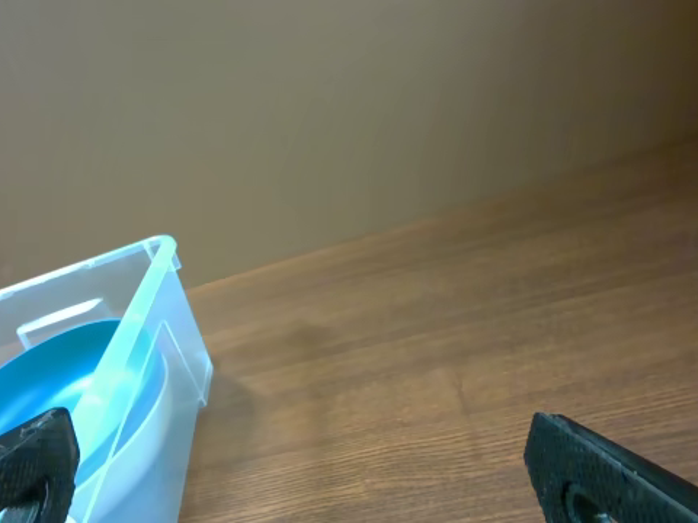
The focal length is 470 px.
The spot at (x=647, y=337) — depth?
0.347 m

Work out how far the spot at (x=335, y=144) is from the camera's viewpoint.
0.576 m

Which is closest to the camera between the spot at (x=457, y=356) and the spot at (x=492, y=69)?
the spot at (x=457, y=356)

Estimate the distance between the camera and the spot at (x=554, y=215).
0.537 m

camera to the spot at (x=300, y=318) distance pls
0.495 m

